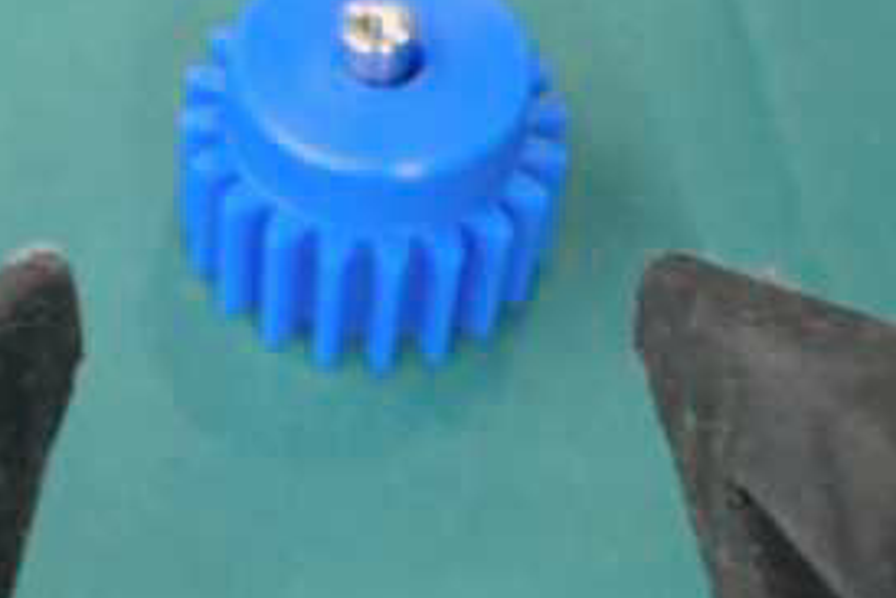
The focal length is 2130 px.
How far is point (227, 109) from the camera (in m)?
0.346
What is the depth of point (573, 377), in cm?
36.3
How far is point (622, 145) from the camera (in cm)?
39.6
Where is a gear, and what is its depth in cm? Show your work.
Position in the image: (371, 129)
Edge pixels: (181, 160), (567, 160)
Size in pixels = 567 − 181 = 386 px
True size ≈ 6.4 cm
Distance = focal length × true size ÷ size in pixels = 2130 × 6.4 ÷ 386 = 35.3 cm
